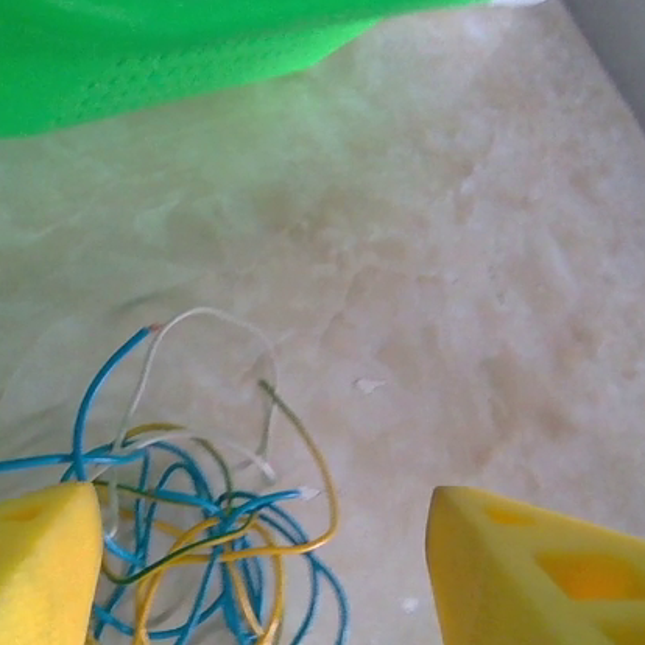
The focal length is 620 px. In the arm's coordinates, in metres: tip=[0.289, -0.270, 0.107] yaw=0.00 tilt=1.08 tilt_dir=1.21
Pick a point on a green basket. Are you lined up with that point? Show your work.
Green basket: at (8, 22)
Going straight down, the gripper lands at: (72, 562)
Offset right in the image ≈ -0.053 m
Offset up in the image ≈ 0.076 m
Image right, in the arm's axes = (cos(yaw), sin(yaw)) = (cos(0.00), sin(0.00)) = (1.000, 0.000)
Image up, in the arm's axes = (-sin(yaw), cos(yaw)) = (0.000, 1.000)
Move = offset right × image right + offset up × image up = -0.053 × (1.000, 0.000) + 0.076 × (0.000, 1.000) = (-0.053, 0.076) m
Goal = tip + move = (0.289, -0.270) + (-0.053, 0.076) = (0.236, -0.194) m
Length of the move = √((-0.053)² + 0.076²) = 0.093 m
Lined up (within 0.02 m)? 0.093 ≥ 0.02, so no
